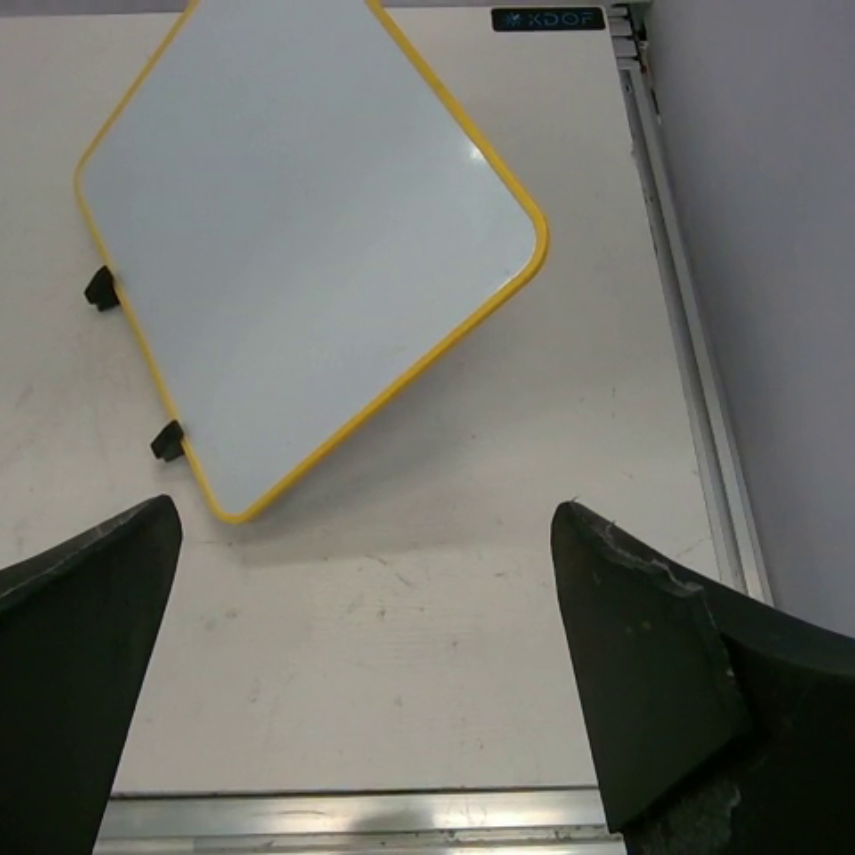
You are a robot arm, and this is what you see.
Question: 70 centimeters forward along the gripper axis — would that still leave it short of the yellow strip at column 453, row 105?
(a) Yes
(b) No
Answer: (b) No

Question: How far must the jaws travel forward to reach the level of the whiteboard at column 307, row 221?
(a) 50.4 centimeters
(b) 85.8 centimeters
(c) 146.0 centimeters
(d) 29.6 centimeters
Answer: (d) 29.6 centimeters

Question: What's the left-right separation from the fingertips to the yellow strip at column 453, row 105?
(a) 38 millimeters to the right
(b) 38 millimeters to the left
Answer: (a) 38 millimeters to the right

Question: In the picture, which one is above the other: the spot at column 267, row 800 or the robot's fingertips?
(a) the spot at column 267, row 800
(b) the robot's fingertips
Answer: (b) the robot's fingertips

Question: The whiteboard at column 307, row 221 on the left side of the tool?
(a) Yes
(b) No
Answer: (a) Yes

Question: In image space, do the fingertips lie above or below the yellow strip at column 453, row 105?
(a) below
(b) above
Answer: (a) below

